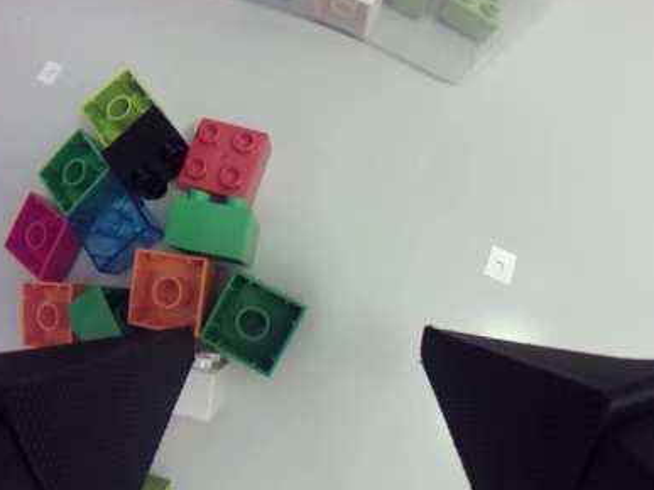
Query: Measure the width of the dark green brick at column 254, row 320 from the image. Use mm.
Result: I'd say 32 mm.
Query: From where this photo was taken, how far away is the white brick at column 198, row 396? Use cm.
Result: About 13 cm.
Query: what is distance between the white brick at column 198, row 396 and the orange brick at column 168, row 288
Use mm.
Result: About 46 mm apart.
